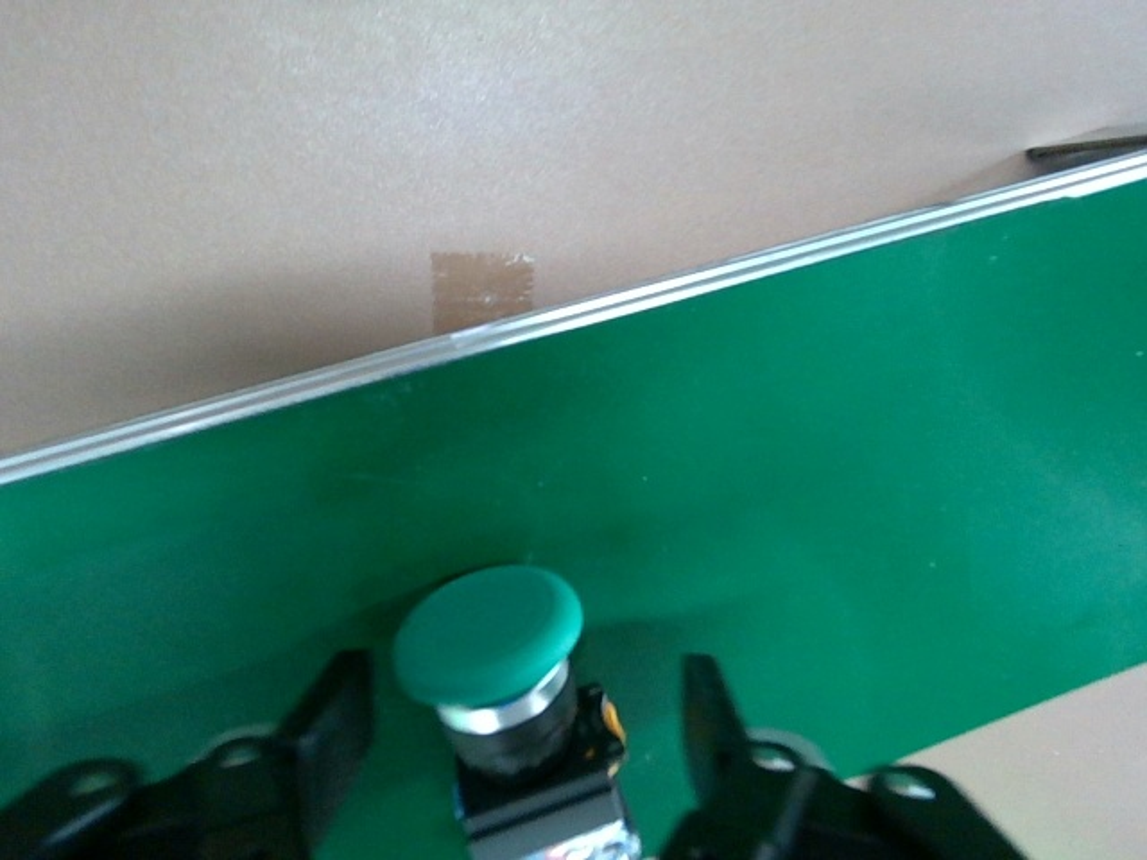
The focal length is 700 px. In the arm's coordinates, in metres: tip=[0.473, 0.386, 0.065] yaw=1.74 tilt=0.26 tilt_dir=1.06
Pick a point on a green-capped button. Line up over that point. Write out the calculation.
Green-capped button: pixel (479, 644)
Where the gripper would land: (532, 685)
Gap right in the picture: about -0.013 m
Gap up in the picture: about 0.025 m
Picture right, in the arm's axes = (cos(yaw), sin(yaw)) = (cos(1.74), sin(1.74)) = (-0.168, 0.986)
Picture up, in the arm's axes = (-sin(yaw), cos(yaw)) = (-0.986, -0.168)
Move = gap right * picture right + gap up * picture up = -0.013 * (-0.168, 0.986) + 0.025 * (-0.986, -0.168) = (-0.022, -0.017) m
New position = tip + move = (0.473, 0.386) + (-0.022, -0.017) = (0.451, 0.369) m
Length of the move = sqrt((-0.022)^2 + (-0.017)^2) = 0.028 m
Lined up before moving (within 0.02 m)? 0.028 >= 0.02, so no
